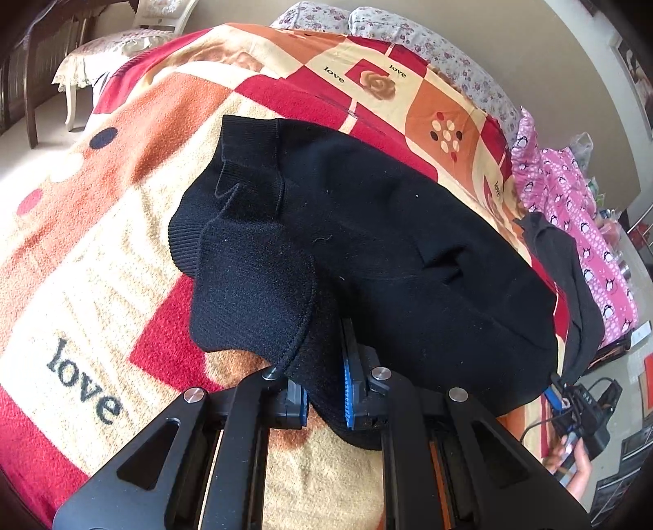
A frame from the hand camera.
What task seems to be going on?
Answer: A dark garment seems to be being folded or handled on a bed.
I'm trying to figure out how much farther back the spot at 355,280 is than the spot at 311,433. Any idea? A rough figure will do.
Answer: 4 cm
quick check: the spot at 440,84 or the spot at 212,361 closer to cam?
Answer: The spot at 212,361
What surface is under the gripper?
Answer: It is a bed covered with a colorful patterned blanket.
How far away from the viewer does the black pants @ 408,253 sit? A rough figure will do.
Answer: 19 cm
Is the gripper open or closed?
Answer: Mostly closed, gripping dark fabric
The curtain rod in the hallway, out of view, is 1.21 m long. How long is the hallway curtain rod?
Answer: 1.21 m
